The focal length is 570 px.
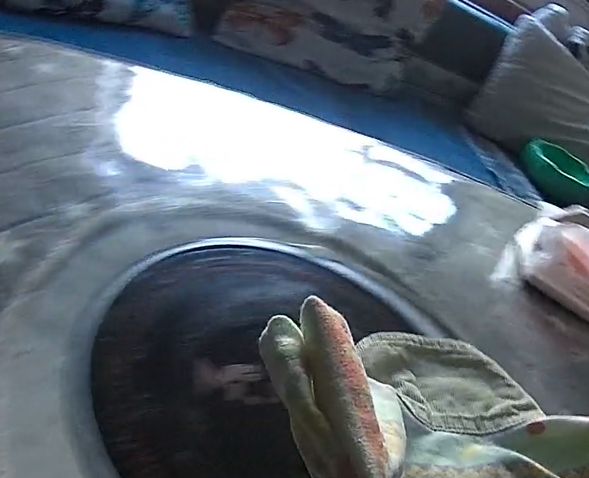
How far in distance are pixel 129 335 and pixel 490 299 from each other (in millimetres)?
295

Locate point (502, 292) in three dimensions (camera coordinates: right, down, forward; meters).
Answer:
(0.177, 0.043, 0.462)

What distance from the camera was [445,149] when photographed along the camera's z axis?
163.1 cm

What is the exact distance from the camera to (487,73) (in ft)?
6.28

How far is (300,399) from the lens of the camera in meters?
0.15

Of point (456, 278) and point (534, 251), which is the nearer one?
point (456, 278)

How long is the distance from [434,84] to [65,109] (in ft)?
5.49

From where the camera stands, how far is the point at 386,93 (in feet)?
5.82

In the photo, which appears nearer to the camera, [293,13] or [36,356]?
[36,356]

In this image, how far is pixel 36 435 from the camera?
220 millimetres

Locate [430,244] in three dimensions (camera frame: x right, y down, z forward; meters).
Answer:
(0.115, 0.003, 0.474)

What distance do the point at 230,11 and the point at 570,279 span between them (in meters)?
1.44

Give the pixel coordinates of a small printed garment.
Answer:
(554, 453)

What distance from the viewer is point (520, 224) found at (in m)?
0.59

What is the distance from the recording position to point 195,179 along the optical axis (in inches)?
16.29

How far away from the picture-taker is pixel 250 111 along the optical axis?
1.760ft

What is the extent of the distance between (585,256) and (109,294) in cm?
41.2

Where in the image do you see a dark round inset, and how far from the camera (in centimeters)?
(211, 368), 28.9 centimeters

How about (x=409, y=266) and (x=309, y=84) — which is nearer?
(x=409, y=266)
